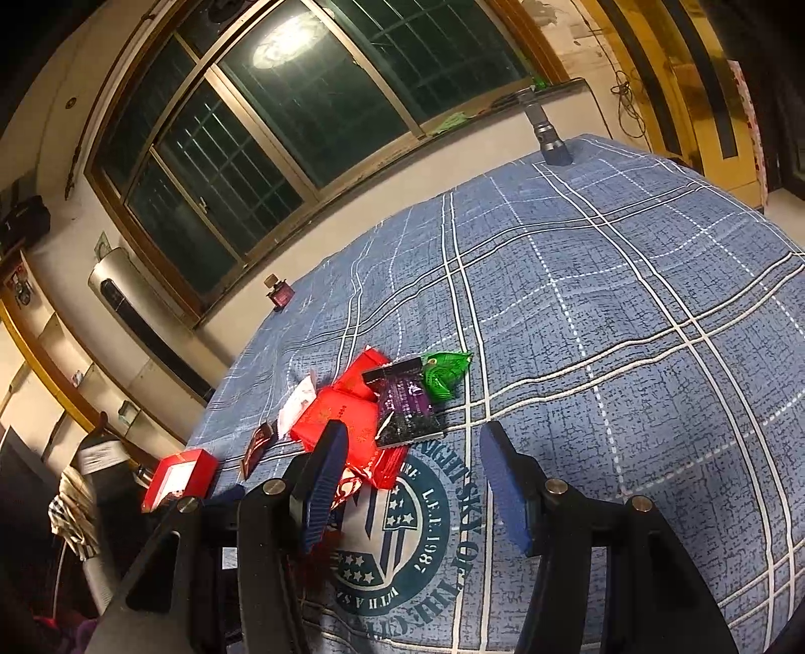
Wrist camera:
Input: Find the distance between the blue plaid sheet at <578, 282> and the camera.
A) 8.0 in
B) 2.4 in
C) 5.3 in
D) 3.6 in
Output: A)
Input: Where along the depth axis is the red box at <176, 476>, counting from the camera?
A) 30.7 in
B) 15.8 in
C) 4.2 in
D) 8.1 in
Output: B)
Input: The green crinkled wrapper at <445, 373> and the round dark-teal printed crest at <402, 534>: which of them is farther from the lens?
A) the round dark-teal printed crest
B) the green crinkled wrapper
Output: B)
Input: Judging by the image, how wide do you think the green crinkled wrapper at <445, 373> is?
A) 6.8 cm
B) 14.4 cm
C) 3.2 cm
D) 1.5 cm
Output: C)
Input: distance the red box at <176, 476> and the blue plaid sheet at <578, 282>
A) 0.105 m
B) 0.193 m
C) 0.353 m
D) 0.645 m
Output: D)
